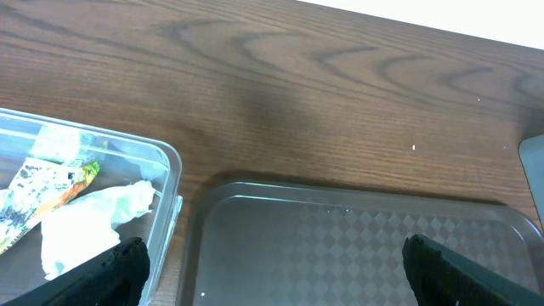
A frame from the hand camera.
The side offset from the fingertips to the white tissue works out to 16.1 cm left.
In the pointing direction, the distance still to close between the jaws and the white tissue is 10.3 cm.
